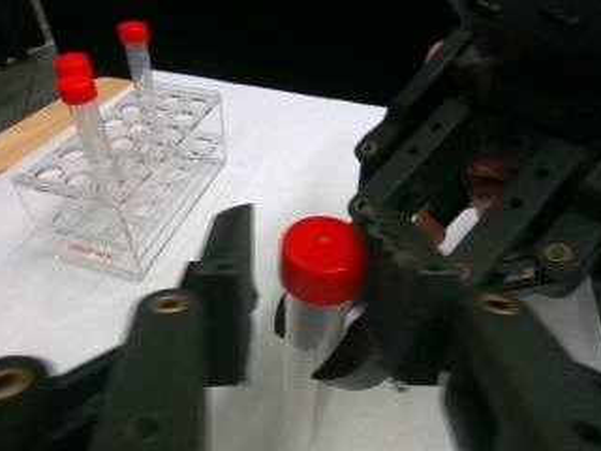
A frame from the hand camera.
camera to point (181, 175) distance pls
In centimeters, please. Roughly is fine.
The camera is 36 centimeters from point (181, 175).
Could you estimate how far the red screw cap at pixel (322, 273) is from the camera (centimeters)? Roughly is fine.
About 9 centimeters.
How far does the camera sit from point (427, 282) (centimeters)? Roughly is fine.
It's 7 centimeters away.
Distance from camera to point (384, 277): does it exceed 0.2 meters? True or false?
False
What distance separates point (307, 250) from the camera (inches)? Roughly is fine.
It's 4 inches away.
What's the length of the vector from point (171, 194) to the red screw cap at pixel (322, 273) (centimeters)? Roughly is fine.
About 28 centimeters.
